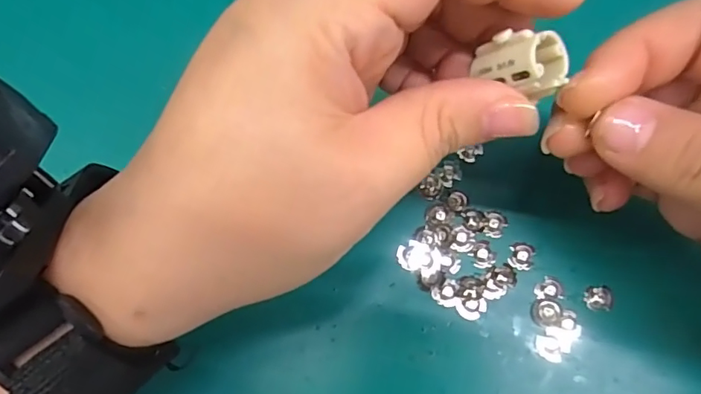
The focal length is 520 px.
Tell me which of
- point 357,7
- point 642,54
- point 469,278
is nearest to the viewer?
point 357,7

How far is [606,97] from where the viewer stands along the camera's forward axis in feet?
0.433

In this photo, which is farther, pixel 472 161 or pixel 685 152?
pixel 472 161

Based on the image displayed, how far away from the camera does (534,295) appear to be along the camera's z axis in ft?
0.636

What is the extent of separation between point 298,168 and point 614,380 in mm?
193

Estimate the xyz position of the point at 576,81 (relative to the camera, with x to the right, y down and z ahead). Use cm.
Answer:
(5.7, -2.9, 13.1)

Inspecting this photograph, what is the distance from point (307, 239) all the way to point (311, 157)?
1.8 cm

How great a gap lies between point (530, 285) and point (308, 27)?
0.133 meters

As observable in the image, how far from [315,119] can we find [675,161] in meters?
0.088

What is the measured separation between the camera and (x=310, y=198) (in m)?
0.114

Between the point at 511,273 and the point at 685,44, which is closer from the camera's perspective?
the point at 685,44

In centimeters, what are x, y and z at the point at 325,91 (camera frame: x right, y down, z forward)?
(-0.5, -2.3, 11.4)

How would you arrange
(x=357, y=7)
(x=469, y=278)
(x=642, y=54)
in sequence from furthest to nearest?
(x=469, y=278), (x=642, y=54), (x=357, y=7)

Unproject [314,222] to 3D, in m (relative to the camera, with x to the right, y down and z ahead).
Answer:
(-0.008, 0.006, 0.116)

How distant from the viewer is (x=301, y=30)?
110 mm

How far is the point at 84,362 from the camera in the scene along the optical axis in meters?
0.121

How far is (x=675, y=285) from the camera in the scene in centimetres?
18.6

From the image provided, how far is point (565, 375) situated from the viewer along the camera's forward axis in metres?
0.240

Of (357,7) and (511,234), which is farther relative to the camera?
(511,234)

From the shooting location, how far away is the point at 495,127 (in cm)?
13.8

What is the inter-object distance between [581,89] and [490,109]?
23mm

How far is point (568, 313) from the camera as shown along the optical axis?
19.1cm

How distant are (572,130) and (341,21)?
0.236 feet
